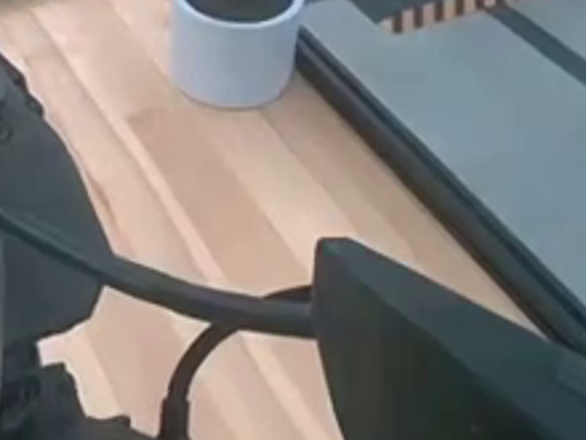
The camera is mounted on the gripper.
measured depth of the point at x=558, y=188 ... 1970 millimeters
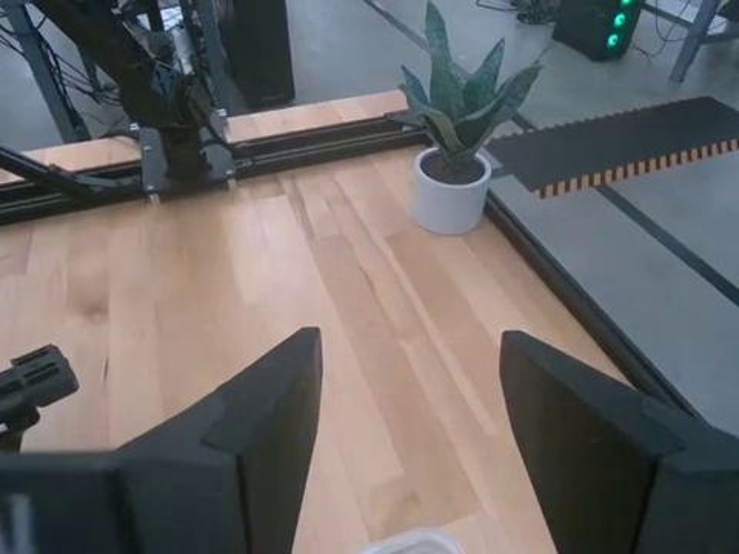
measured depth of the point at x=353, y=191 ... 717 millimeters
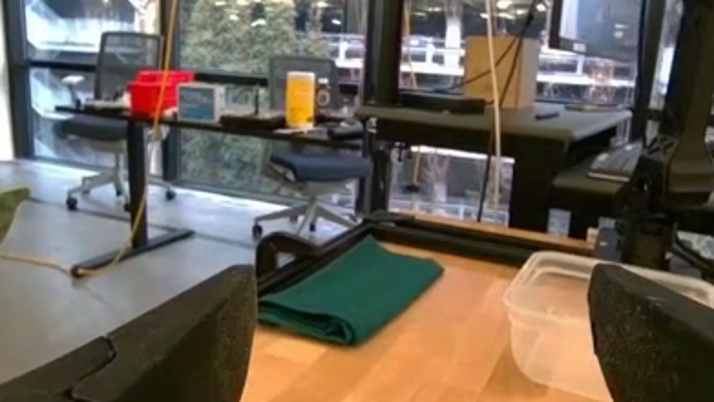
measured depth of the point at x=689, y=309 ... 86 millimeters
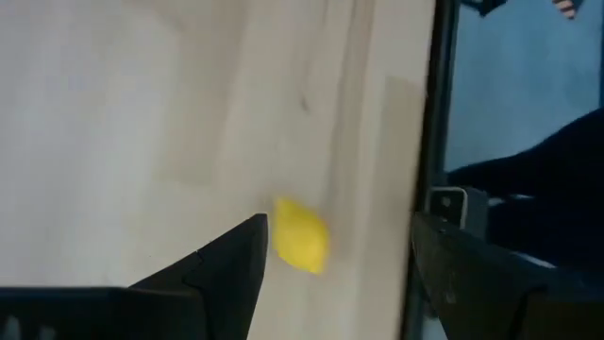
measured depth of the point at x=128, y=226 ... 234 millimeters
